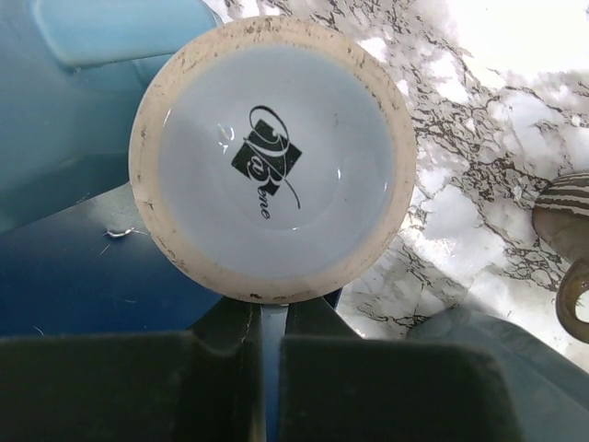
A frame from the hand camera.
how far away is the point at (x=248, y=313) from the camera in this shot approximately 0.091 meters
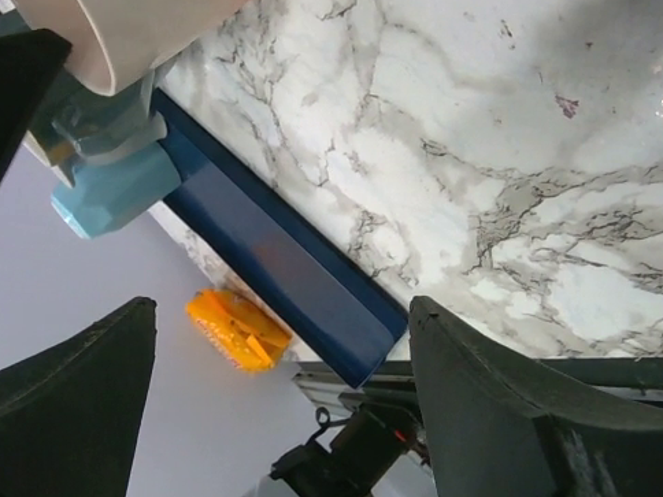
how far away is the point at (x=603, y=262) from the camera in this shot approximately 0.210 meters
